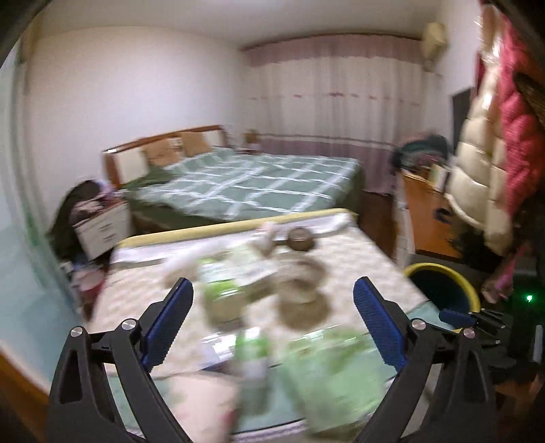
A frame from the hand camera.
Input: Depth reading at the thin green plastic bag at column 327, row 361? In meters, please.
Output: 0.23
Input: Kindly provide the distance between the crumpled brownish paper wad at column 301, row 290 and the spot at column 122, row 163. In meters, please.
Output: 2.40
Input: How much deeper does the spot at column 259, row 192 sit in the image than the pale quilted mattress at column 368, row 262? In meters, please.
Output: 0.92
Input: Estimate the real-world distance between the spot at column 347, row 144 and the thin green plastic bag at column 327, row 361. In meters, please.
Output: 3.14
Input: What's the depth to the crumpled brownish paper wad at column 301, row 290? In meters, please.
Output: 0.29
